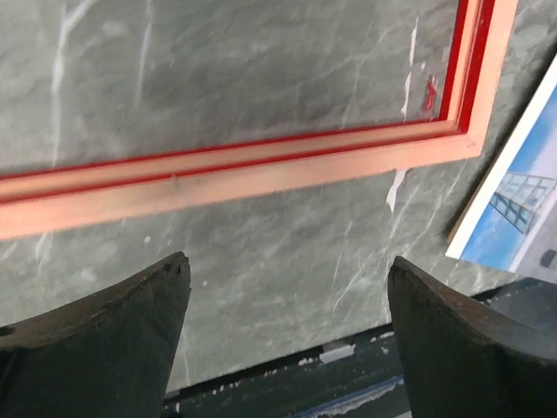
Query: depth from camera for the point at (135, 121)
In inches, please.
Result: about 7.2 inches
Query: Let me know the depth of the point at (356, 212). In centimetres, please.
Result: about 25.0 centimetres
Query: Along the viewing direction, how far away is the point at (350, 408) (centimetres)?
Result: about 33.9 centimetres
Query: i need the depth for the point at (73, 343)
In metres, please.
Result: about 0.076 metres
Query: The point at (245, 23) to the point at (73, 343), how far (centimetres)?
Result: about 15.0 centimetres
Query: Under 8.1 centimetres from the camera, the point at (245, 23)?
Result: no
